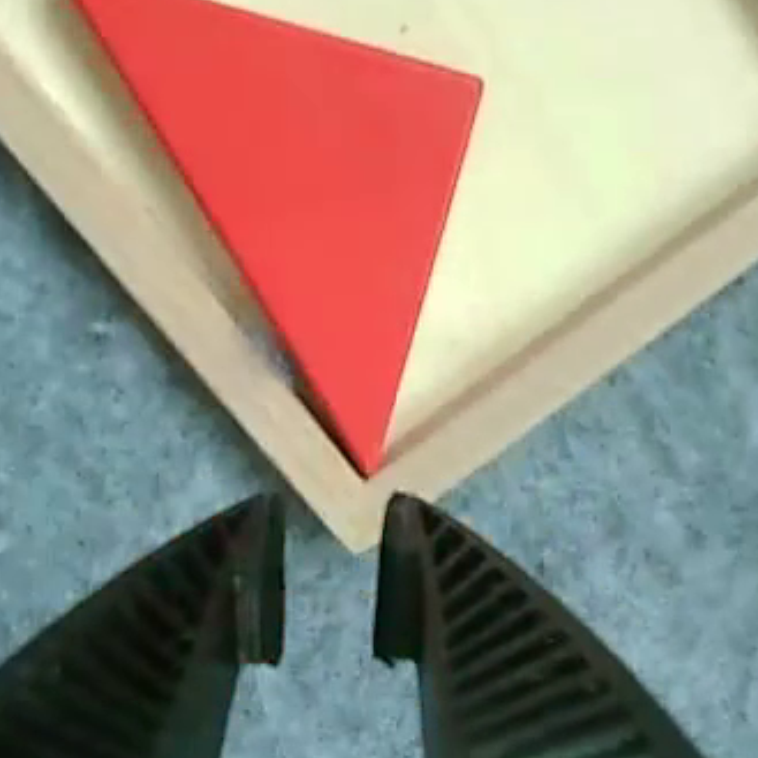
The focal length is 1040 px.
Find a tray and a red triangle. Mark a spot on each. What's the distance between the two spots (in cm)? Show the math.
Tray: at (646, 293), depth ≈ 16.8 cm
Red triangle: at (302, 183), depth ≈ 16.1 cm
Gap in the image plane ≈ 5.8 cm
Depth gap = 16.8 − 16.1 = 0.7 cm
Distance = √(gap in the image plane² + depth gap²) = √(5.8² + 0.7²) = 5.8 cm
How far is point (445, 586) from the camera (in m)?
0.109
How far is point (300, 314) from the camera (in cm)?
16.4
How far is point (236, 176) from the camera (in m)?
0.160
